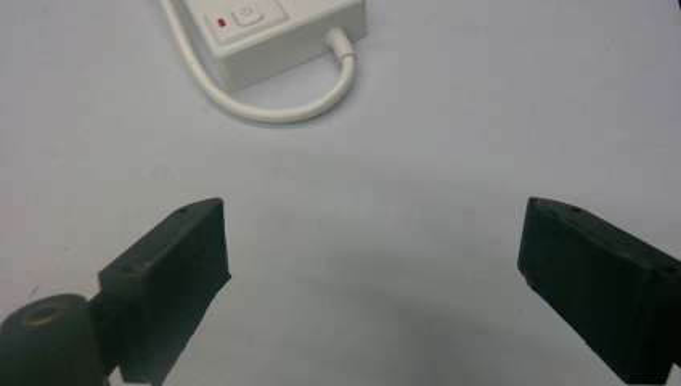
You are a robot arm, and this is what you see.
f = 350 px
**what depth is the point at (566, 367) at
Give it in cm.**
12.5 cm

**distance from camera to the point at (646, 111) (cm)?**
17.2 cm

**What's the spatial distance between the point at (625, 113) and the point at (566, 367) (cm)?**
12.8 cm

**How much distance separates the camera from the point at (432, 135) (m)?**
0.172 m

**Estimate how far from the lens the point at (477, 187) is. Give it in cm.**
15.8 cm

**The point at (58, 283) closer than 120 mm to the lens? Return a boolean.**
false

